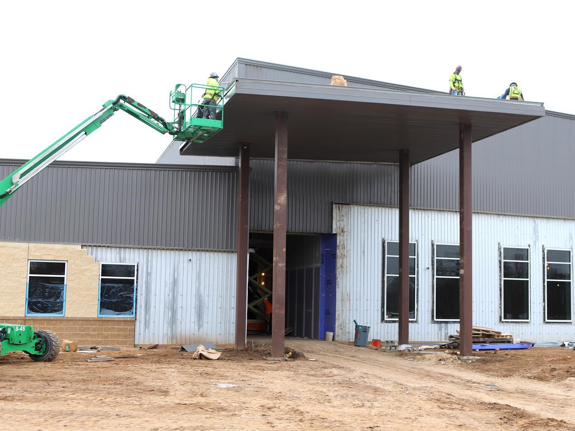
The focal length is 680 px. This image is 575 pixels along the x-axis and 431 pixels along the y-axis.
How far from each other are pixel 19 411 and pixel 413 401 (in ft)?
22.4

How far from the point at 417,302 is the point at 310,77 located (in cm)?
980

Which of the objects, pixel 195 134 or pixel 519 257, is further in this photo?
pixel 519 257

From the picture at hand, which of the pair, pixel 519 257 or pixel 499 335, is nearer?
pixel 499 335

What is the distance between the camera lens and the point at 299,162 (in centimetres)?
2613

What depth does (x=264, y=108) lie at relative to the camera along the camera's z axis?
62.7 ft

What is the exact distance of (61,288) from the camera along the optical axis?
74.1ft

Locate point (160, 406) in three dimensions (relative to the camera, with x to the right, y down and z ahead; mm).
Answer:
(-2083, 3143, 11151)

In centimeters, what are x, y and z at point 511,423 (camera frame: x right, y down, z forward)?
(355, 331, 1077)

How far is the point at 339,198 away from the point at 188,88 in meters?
8.66

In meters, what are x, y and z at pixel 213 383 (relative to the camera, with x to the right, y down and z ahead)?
(-1.52, 3.47, 14.00)

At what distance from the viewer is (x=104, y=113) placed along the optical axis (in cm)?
1938

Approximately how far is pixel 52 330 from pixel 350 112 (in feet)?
39.4

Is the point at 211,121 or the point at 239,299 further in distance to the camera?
the point at 239,299

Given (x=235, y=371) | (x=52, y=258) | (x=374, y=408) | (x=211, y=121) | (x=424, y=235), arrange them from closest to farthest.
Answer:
(x=374, y=408) < (x=235, y=371) < (x=211, y=121) < (x=52, y=258) < (x=424, y=235)

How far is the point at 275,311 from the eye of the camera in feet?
61.7

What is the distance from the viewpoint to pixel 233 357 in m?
19.1

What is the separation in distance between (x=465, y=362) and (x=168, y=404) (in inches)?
421

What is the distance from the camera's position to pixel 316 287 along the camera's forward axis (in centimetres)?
2721

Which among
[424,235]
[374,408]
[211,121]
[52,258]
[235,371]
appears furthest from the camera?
[424,235]

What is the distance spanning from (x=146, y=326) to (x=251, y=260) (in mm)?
10905

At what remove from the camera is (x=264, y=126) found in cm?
2095

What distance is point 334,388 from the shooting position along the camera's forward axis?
13885 mm
